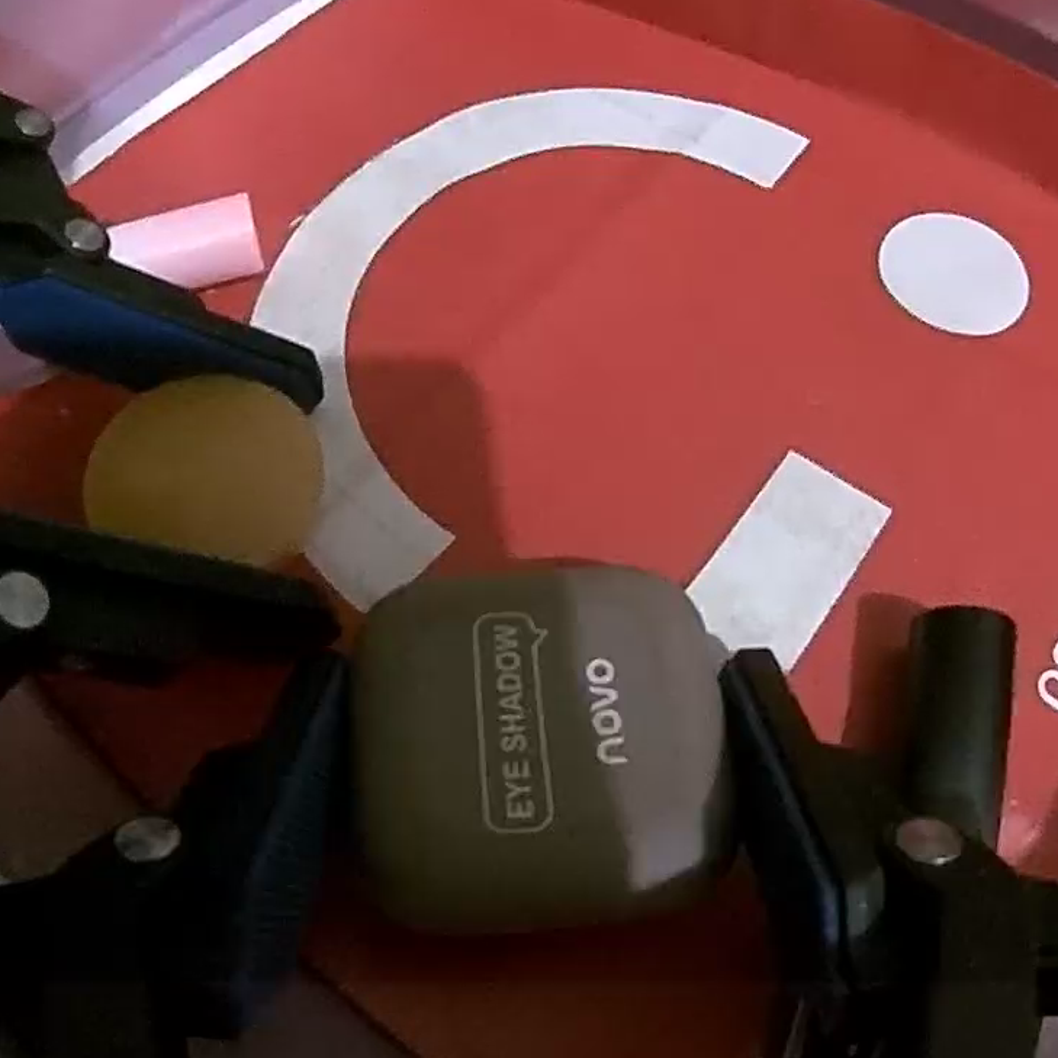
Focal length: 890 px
**Guess how far the brown eye-shadow case at (x=540, y=746) is from the lens. Answer in centimeters. Leave out the unit.**
10.2

**Where in the image can you see a black cylinder?**
(x=961, y=710)

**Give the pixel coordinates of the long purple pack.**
no long purple pack in view

